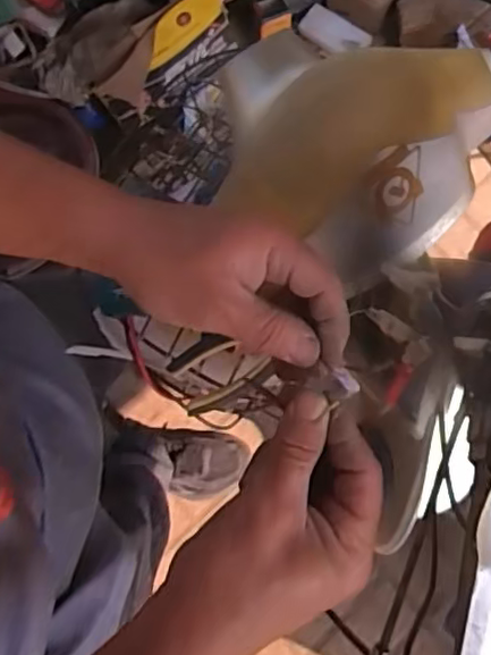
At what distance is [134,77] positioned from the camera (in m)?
1.253

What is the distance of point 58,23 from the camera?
127.4cm

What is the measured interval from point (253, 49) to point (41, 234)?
0.287 meters

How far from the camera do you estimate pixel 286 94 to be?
1.599 feet

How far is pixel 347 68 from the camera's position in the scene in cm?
47.6

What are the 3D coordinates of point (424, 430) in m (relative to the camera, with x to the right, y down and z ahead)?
(0.140, 0.076, 0.520)

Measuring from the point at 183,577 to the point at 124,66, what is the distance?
1.115 m

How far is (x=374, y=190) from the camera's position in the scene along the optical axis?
1.606 ft

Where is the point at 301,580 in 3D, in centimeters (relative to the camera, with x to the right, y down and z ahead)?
(2.7, 10.3, 31.5)

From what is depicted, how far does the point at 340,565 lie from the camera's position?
1.041 ft

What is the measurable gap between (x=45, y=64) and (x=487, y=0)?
3.218 feet

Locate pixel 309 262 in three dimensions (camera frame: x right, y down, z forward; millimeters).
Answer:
(32, -33, 322)

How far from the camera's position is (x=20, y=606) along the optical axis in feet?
1.426

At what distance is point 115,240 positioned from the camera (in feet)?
1.082

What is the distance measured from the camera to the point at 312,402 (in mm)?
333
